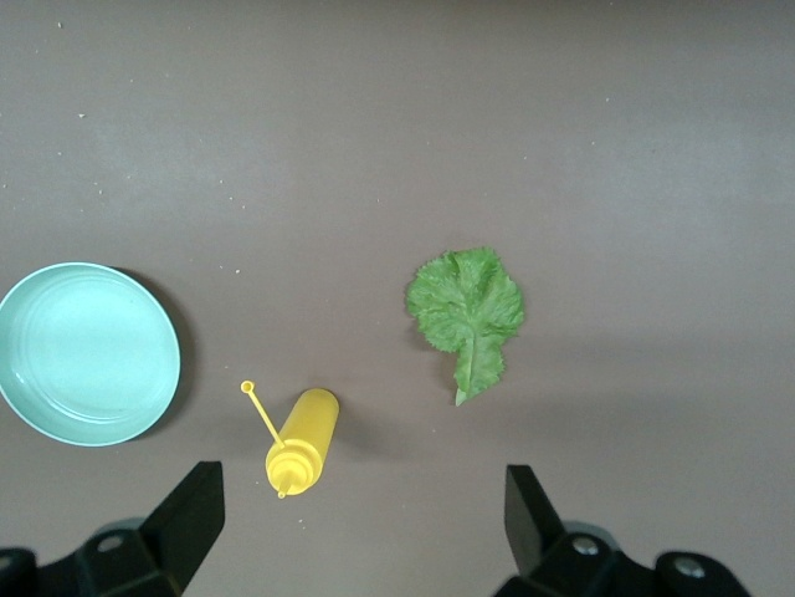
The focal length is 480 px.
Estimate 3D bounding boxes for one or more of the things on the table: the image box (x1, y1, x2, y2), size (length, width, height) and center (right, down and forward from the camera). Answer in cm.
1. yellow squeeze bottle: [241, 381, 339, 499]; [9.3, 4.5, 15.7]; [-9.9, 10.5, 45.6] cm
2. green lettuce leaf: [406, 248, 524, 405]; [14.8, 10.9, 1.8]; [8.1, 2.2, 51.5] cm

